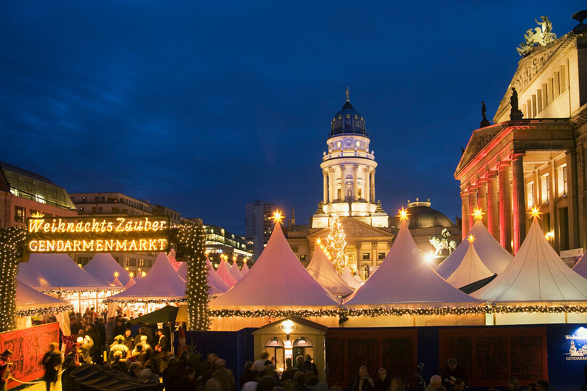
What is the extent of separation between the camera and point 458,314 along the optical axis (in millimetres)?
19000

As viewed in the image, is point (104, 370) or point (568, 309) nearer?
point (104, 370)

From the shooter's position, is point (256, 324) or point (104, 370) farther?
point (256, 324)

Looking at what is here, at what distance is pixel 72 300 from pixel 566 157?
34.1m

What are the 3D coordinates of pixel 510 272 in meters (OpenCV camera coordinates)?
(7.50, 2.67, 20.53)

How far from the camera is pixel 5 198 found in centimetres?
5506

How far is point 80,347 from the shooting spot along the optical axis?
674 inches

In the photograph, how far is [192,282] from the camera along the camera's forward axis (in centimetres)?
1806

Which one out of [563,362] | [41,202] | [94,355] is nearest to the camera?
[563,362]

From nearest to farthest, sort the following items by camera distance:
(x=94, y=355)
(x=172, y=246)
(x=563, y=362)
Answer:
(x=563, y=362) < (x=172, y=246) < (x=94, y=355)

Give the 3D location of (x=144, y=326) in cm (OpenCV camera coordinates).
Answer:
(-578, 511, 2311)

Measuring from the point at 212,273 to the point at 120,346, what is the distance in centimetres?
1661

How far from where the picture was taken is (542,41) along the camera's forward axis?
158 ft

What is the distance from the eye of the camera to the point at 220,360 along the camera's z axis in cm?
1138

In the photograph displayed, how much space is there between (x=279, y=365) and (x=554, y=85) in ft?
127

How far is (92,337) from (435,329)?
489 inches

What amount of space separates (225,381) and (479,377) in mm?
7169

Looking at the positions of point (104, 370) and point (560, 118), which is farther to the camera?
point (560, 118)

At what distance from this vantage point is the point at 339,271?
59125 mm

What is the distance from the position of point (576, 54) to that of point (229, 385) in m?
38.0

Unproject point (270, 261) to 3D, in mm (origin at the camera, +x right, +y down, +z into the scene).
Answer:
(-807, 2336, 21141)

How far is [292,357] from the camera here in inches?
585

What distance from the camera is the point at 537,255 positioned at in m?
20.7
